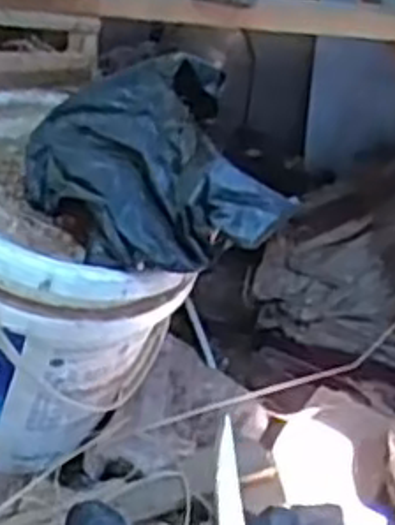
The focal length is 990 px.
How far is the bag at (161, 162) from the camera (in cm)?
91.8
